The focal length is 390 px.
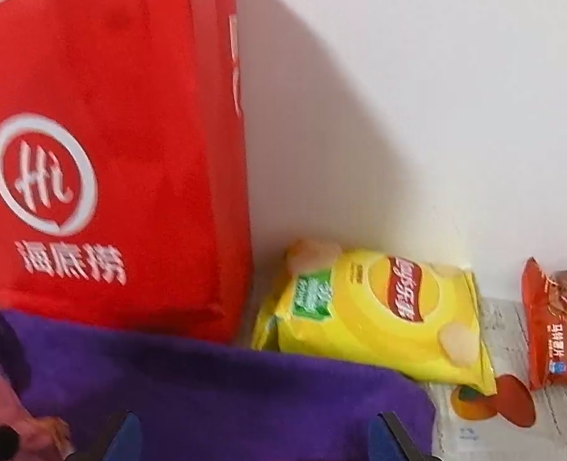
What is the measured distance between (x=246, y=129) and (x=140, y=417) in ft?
0.73

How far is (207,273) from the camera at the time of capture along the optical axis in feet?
0.74

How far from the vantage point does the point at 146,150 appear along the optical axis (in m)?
0.19

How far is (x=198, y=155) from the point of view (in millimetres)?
184

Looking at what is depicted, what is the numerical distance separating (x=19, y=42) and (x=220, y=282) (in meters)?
0.19

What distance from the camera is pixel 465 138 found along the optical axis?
27.7cm

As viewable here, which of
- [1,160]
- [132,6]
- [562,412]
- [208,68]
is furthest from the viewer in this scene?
[562,412]

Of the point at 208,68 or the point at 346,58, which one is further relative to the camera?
the point at 346,58

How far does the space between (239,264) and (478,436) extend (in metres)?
0.22

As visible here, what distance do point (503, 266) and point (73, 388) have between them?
1.297 ft

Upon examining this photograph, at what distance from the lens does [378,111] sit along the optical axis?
0.28m

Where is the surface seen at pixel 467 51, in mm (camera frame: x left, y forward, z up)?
(-133, 238, 137)

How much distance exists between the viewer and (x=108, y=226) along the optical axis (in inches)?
8.50

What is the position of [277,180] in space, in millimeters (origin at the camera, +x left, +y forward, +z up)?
(5, 314, 41)

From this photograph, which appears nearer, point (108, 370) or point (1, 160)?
point (1, 160)

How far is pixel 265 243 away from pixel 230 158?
12.1cm

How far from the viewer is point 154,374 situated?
0.25m

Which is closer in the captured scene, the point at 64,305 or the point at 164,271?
the point at 164,271

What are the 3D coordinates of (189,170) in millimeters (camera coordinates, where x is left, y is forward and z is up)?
(46, 190, 31)

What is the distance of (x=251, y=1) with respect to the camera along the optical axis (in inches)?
9.26

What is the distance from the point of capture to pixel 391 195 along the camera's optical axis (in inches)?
12.29

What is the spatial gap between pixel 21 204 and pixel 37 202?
0.02 metres

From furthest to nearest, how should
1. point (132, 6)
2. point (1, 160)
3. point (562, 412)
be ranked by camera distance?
point (562, 412), point (1, 160), point (132, 6)
